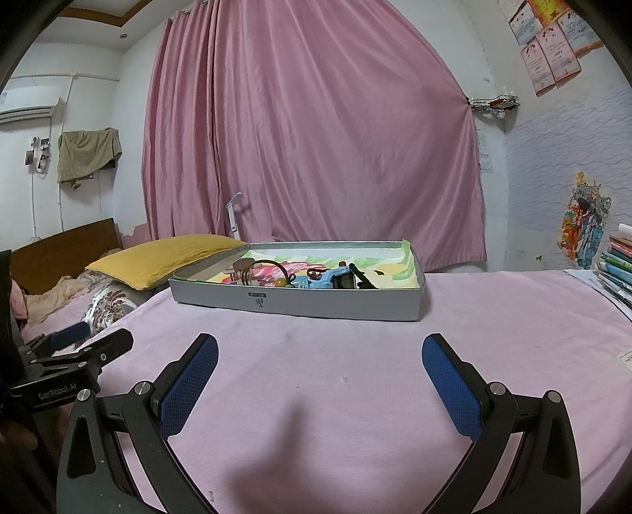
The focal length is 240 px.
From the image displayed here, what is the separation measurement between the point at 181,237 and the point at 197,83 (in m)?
1.26

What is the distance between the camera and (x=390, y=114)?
1097 millimetres

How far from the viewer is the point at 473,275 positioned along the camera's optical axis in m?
0.33

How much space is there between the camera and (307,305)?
25.8 centimetres

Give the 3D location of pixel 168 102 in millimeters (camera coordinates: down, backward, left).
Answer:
(-1315, -1330, 1202)

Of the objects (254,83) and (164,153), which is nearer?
(254,83)

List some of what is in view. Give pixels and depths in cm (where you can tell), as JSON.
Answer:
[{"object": "blue clip", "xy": [327, 276], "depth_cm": 26.3}, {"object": "pink curtain", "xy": [316, 138], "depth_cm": 125.6}, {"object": "shallow grey box", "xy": [300, 302], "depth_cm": 25.9}, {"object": "black clip", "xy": [362, 278]}]

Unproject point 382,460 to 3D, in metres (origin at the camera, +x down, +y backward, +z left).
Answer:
(0.108, -0.100, -0.036)

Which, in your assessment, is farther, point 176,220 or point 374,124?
point 176,220

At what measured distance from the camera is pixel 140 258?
60.2cm

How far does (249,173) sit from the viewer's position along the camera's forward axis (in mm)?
1442

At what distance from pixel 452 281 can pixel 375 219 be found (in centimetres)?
104.4

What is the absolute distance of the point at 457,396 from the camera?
0.222 ft

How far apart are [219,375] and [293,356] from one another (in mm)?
68

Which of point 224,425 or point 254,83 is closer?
point 224,425

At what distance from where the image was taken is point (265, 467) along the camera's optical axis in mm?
100

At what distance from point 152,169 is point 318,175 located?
4.636ft

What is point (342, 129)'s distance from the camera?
46.74 inches
